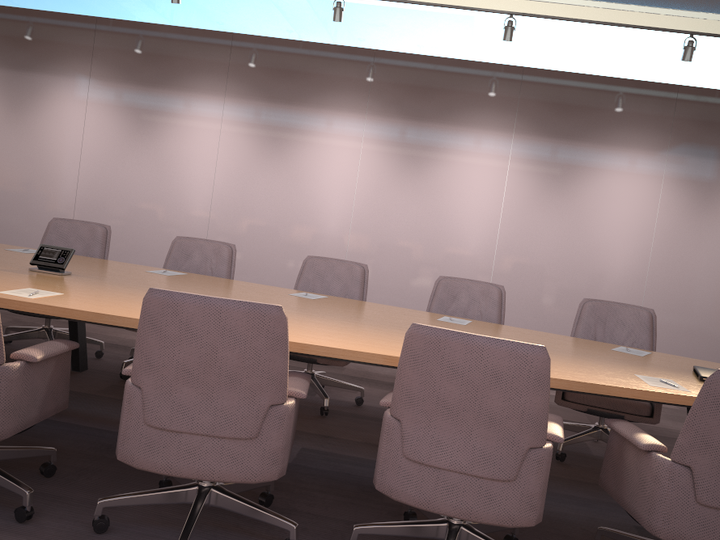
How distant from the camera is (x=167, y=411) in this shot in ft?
7.93

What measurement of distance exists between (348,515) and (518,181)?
5.05m

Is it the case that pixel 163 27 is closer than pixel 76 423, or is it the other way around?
pixel 76 423

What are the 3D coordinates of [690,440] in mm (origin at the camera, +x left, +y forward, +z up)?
(-1116, 2412, -575)

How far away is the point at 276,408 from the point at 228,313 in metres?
0.40

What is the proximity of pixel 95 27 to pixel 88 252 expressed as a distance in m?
3.81

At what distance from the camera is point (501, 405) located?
234 cm

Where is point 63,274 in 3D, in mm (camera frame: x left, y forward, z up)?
(1556, 3791, -23)

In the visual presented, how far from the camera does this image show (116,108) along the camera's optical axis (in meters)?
7.93

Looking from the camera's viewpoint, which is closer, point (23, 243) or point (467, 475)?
point (467, 475)

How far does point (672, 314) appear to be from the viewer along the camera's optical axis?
7.29 meters

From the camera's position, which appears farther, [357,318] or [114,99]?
[114,99]

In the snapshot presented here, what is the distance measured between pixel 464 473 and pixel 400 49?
6.26m

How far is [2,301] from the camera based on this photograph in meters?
2.91

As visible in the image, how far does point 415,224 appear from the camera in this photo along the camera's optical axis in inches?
299

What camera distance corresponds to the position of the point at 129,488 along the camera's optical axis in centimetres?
306

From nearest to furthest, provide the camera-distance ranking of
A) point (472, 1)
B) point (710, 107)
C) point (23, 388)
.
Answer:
point (23, 388) → point (472, 1) → point (710, 107)

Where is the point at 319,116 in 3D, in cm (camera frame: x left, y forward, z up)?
(43, 765, 164)

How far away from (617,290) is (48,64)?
6.65 m

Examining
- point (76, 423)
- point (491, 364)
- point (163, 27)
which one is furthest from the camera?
point (163, 27)

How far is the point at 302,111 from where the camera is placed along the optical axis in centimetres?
767

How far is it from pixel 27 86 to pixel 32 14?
79cm

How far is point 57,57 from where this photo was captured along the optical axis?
7988 mm
